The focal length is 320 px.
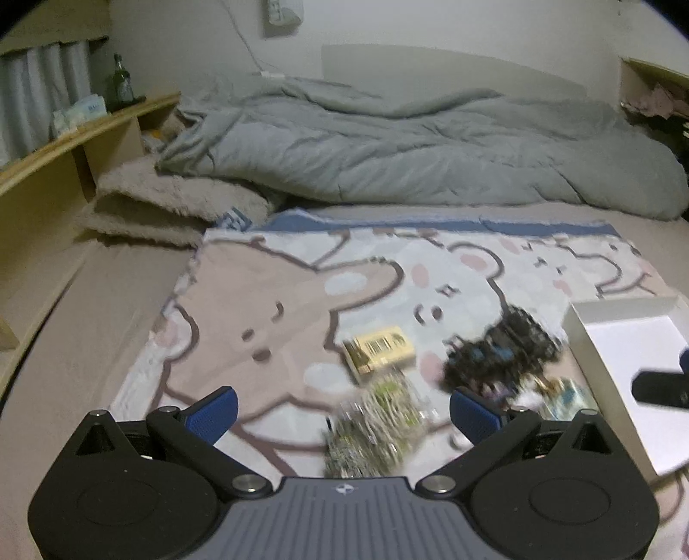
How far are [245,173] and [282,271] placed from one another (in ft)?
0.892

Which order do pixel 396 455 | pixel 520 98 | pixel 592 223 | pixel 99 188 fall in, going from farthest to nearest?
1. pixel 520 98
2. pixel 592 223
3. pixel 99 188
4. pixel 396 455

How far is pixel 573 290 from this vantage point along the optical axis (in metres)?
0.450

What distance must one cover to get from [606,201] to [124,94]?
166.5 centimetres

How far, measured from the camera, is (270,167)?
2.004 ft

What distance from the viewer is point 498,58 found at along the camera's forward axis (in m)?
0.833

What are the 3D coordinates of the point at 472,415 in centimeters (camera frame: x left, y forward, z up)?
(-4.9, 11.2, -3.8)

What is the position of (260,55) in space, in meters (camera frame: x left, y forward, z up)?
(0.304, 0.855, 0.939)

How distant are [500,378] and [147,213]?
720 mm

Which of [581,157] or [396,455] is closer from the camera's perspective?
[396,455]

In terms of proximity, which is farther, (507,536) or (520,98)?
(520,98)

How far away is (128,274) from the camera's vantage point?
0.543 m

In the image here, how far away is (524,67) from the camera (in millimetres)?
839

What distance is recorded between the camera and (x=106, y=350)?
40.6 centimetres

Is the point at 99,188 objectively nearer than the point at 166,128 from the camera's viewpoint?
Yes

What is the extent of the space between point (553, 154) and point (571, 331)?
635mm

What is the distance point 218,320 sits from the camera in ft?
1.442

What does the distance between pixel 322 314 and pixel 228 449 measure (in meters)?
0.221

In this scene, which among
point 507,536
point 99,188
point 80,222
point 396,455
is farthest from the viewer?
point 80,222

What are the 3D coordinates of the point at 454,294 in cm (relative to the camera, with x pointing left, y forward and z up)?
(-16.2, 45.3, 3.0)

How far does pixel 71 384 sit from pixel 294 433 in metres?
0.368

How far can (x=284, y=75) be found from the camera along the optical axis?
83.0 cm

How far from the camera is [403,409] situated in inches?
11.40
